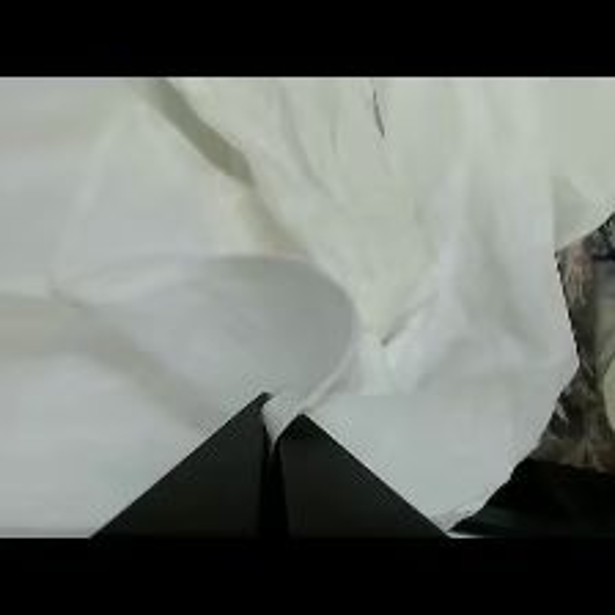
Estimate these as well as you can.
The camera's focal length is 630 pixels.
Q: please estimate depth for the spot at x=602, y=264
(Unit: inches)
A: Its depth is about 17.4 inches.
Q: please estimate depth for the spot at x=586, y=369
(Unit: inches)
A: Its depth is about 17.8 inches.
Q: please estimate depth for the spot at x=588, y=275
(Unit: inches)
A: Its depth is about 17.5 inches.
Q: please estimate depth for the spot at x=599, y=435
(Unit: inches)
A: Its depth is about 18.0 inches.
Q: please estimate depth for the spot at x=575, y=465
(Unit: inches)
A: Its depth is about 18.0 inches.
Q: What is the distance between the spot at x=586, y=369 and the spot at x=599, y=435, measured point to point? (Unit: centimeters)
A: I get 5.0 centimeters.
